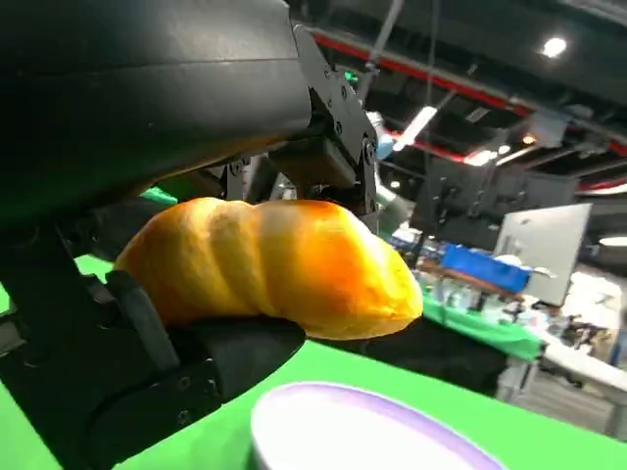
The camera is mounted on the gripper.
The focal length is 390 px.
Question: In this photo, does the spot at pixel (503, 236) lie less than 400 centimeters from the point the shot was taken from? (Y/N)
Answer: Y

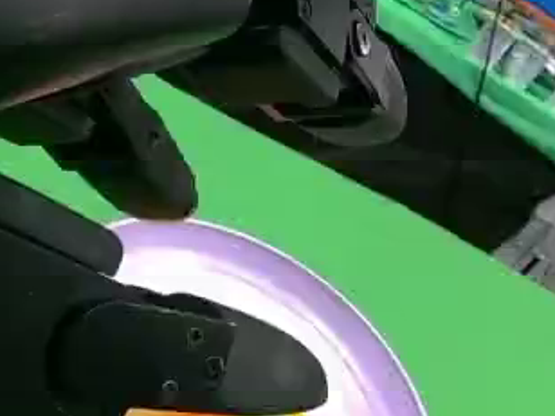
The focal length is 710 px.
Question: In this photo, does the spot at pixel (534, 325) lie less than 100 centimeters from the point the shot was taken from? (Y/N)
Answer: Y

